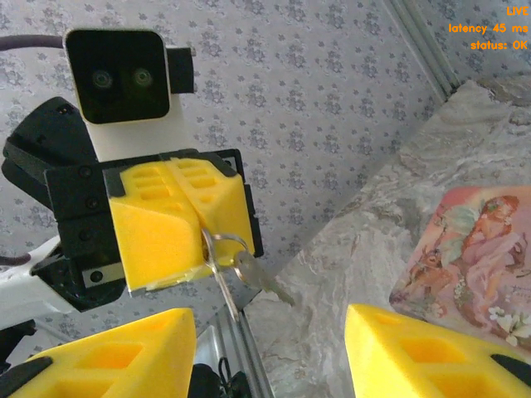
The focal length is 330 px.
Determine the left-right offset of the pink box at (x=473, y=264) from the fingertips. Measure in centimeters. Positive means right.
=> 20.7
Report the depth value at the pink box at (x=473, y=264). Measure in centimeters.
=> 32.5
